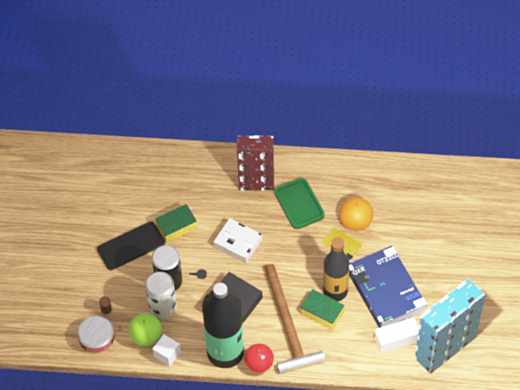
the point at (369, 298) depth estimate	12.9ft
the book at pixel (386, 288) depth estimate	12.9ft
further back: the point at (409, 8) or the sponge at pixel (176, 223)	the point at (409, 8)
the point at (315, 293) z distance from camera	12.9ft
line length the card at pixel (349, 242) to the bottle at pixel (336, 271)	0.7ft
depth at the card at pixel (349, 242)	13.3ft
